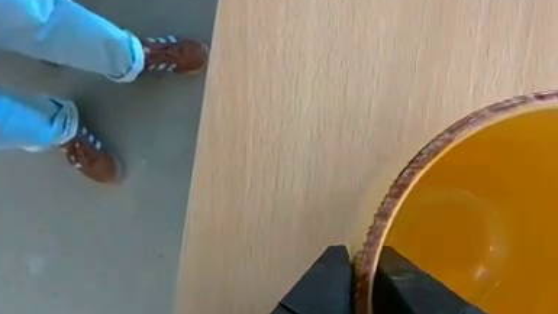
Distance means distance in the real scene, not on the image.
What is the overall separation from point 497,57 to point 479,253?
0.091 m

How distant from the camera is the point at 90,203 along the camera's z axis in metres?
1.256

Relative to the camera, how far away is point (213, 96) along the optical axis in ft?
0.691

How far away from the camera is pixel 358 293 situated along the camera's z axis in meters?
0.088

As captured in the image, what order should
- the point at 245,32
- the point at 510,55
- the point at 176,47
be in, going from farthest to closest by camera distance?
the point at 176,47 > the point at 245,32 > the point at 510,55

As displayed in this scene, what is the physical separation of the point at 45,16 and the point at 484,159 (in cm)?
93.9

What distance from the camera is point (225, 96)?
210 mm

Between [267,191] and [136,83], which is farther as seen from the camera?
[136,83]

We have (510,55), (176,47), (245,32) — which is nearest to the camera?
(510,55)

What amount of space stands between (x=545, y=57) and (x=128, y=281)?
119.2 centimetres

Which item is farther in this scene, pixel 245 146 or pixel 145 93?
pixel 145 93

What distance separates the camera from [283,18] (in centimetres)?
20.7

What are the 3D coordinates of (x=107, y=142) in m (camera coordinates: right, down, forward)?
(-0.431, -0.034, 1.256)

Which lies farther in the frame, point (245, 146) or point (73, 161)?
point (73, 161)

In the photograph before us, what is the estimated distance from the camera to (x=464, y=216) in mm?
142

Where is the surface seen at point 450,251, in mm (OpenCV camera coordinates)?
(55, 30, 144)

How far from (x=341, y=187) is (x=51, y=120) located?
1.034 meters

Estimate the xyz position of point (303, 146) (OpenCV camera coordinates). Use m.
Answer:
(0.011, -0.004, 0.202)

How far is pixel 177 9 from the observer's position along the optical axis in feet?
4.275

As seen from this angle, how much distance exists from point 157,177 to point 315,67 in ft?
3.525

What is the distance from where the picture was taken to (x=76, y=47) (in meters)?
0.974

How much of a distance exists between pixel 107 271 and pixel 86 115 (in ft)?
1.334

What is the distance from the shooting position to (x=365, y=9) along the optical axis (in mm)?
201
